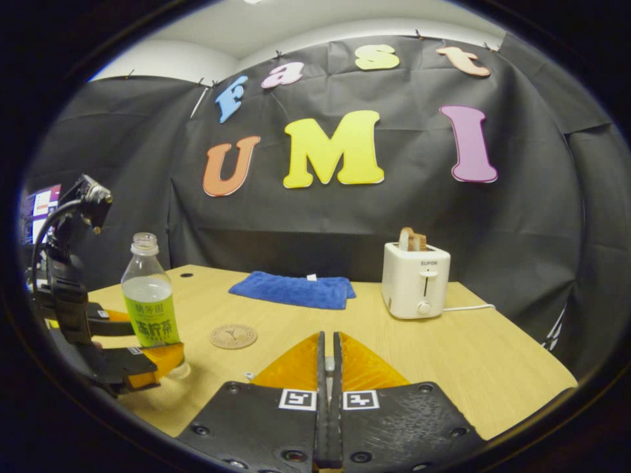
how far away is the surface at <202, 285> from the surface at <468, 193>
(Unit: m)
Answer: 0.921 metres
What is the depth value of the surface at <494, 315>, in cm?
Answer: 34.1 centimetres
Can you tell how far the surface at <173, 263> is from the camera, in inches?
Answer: 40.6 inches
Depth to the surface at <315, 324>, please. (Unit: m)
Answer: 0.404 metres
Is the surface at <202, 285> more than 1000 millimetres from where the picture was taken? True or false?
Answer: false
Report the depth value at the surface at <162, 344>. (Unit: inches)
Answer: 5.9 inches
